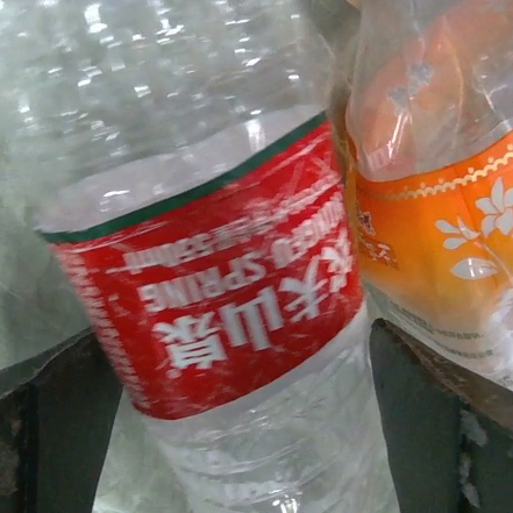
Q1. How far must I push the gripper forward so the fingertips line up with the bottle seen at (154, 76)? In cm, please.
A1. 2.2 cm

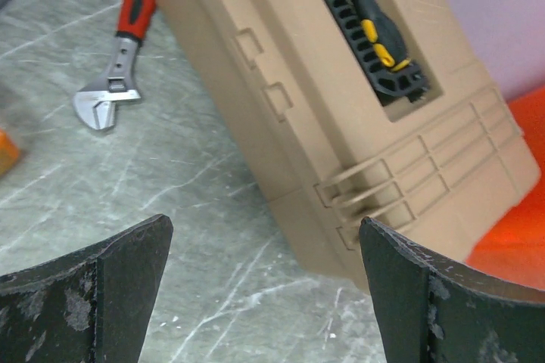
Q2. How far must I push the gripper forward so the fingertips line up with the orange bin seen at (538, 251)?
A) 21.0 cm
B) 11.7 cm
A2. B

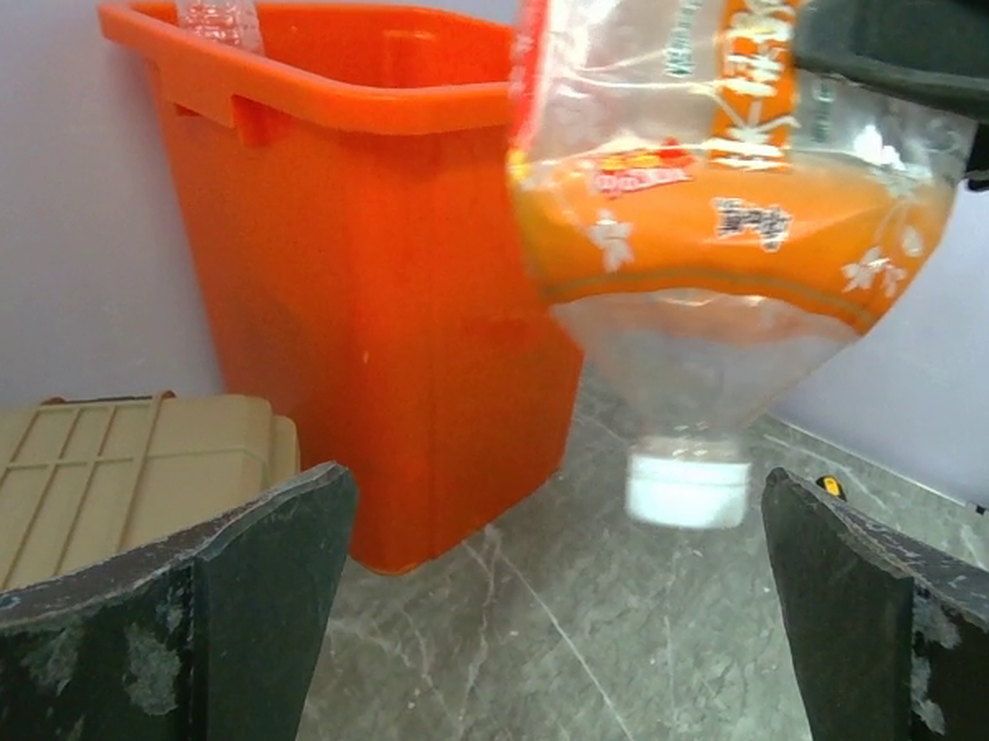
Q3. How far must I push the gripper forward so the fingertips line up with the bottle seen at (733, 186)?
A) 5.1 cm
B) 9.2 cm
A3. A

